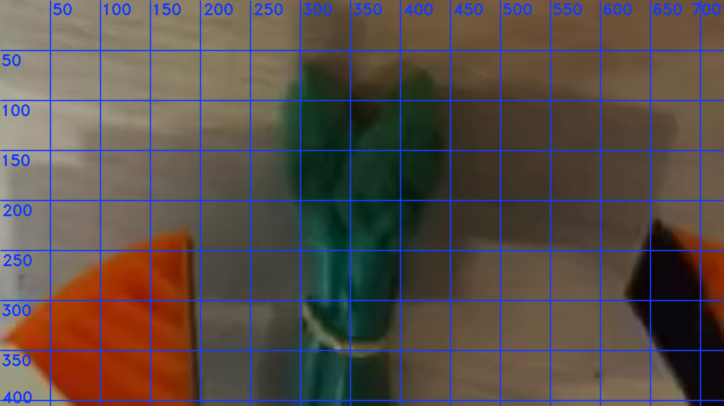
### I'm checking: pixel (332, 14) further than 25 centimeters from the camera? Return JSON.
{"value": false}

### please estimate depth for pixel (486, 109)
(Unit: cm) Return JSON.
{"value_cm": 21}

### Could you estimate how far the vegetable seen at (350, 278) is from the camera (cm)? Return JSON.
{"value_cm": 20}

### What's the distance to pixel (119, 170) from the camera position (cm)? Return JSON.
{"value_cm": 20}

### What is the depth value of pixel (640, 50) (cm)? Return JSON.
{"value_cm": 21}

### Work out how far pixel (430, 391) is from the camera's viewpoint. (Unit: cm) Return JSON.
{"value_cm": 24}

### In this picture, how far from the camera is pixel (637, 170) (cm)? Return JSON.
{"value_cm": 23}

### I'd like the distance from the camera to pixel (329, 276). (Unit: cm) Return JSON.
{"value_cm": 20}

